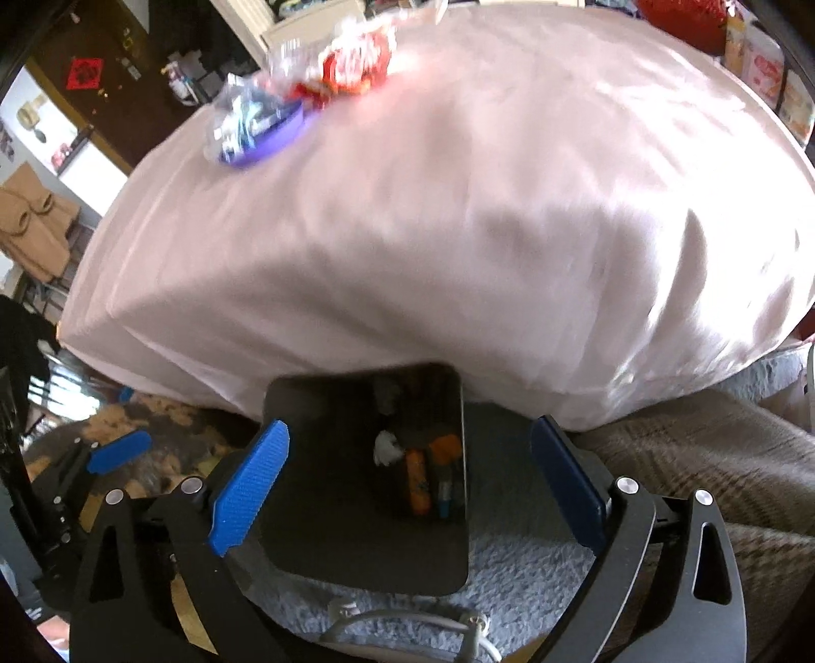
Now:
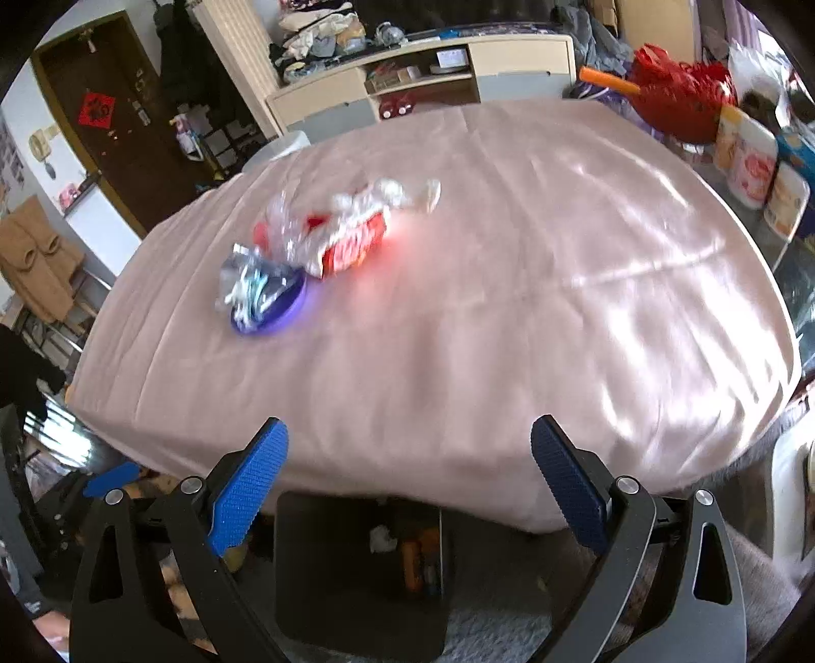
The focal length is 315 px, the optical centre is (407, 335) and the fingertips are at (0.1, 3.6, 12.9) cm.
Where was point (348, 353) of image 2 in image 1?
[349, 142]
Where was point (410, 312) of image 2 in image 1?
[419, 105]
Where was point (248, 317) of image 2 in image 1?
[239, 146]
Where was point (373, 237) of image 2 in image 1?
[377, 59]
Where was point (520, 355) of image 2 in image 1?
[554, 122]
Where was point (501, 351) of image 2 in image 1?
[531, 119]
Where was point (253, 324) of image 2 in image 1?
[244, 152]
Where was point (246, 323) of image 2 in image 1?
[235, 152]
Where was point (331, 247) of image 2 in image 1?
[333, 53]
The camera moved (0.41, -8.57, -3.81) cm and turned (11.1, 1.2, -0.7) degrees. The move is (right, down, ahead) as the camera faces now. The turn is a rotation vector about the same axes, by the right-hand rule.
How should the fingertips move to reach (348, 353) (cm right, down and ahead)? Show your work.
Same point in image 1: (349, 142)
Lens distortion: too large to triangulate
Depth by eye ≈ 19.8 cm
Right of the camera = (x - centre x) × depth / focal length = (348 - 407) × 19.8 / 315 = -3.7 cm
Down from the camera = (y - centre y) × depth / focal length = (353 - 335) × 19.8 / 315 = 1.1 cm
From the fingertips = (right, down, depth) - fingertips = (-3.7, 1.1, 19.8) - (0.1, 3.6, 12.9) = (-3.8, -2.5, 6.9) cm
Would closing now pinch that exact spot? no
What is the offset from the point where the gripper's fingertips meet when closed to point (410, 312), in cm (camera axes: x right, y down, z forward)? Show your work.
Same point in image 1: (419, 105)
Lens distortion: too large to triangulate
Depth by eye ≈ 20.3 cm
Right of the camera = (x - centre x) × depth / focal length = (410 - 407) × 20.3 / 315 = 0.2 cm
Down from the camera = (y - centre y) × depth / focal length = (312 - 335) × 20.3 / 315 = -1.5 cm
From the fingertips = (right, down, depth) - fingertips = (0.2, -1.5, 20.3) - (0.1, 3.6, 12.9) = (0.1, -5.1, 7.4) cm
Would closing now pinch that exact spot? no
